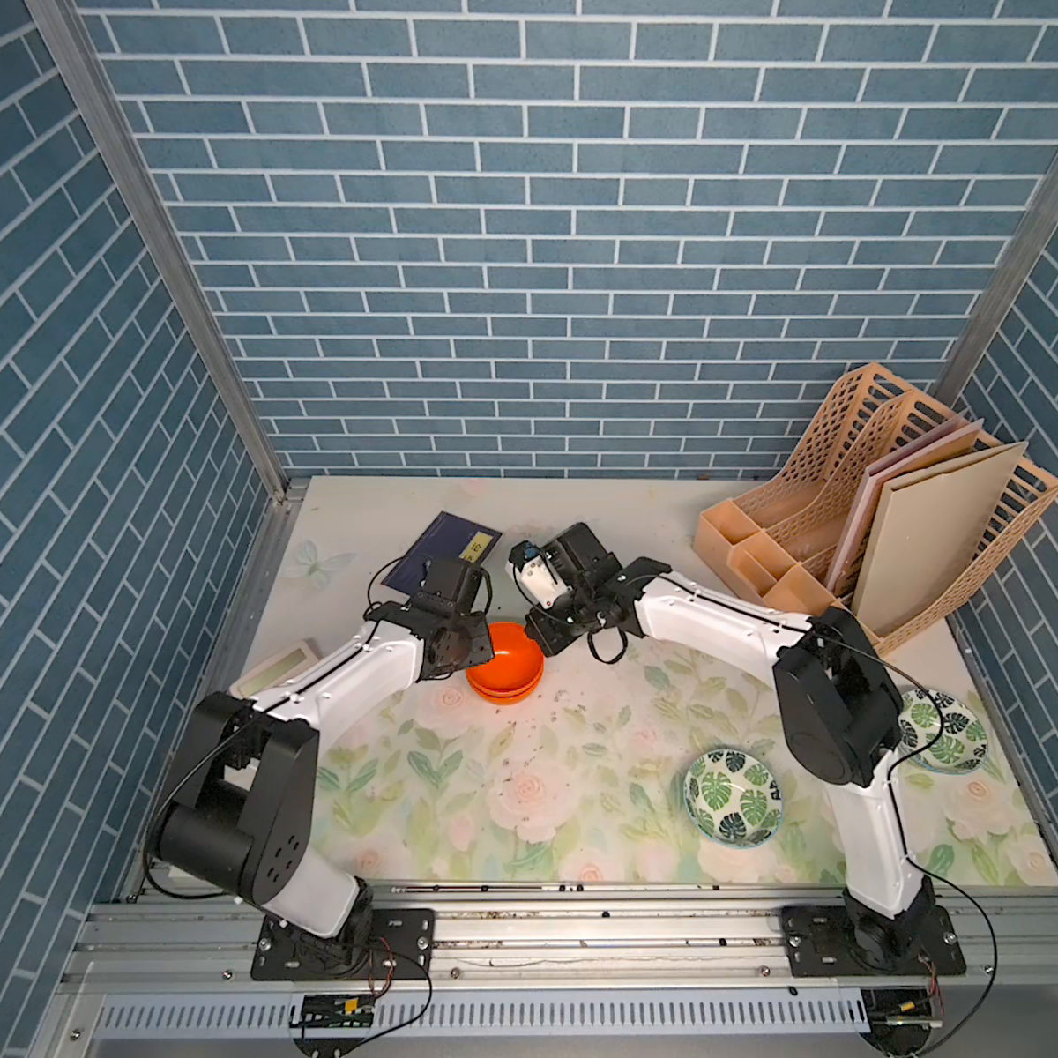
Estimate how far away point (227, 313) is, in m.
1.001
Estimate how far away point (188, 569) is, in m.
0.984
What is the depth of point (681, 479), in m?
1.284
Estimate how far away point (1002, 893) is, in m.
0.813
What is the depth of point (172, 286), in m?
0.930
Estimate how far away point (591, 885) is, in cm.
81.6
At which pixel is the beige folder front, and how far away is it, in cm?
(930, 523), 96.5 cm
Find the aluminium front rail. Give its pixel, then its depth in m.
(118, 948), 0.761 m
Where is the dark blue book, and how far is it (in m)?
(447, 535), 1.144 m
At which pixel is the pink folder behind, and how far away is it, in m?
(845, 569), 0.940 m
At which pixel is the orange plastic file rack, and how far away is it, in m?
(779, 538), 1.102 m
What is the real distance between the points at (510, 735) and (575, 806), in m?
0.132
